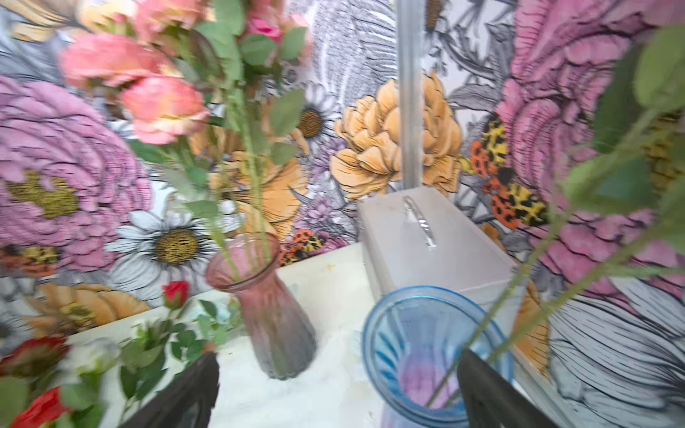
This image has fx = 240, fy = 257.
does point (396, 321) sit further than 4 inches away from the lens Yes.
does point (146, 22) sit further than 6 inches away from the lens Yes.
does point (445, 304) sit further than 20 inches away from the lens No.
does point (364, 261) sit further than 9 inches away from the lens Yes.
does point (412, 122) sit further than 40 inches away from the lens No.
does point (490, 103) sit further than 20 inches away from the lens No.
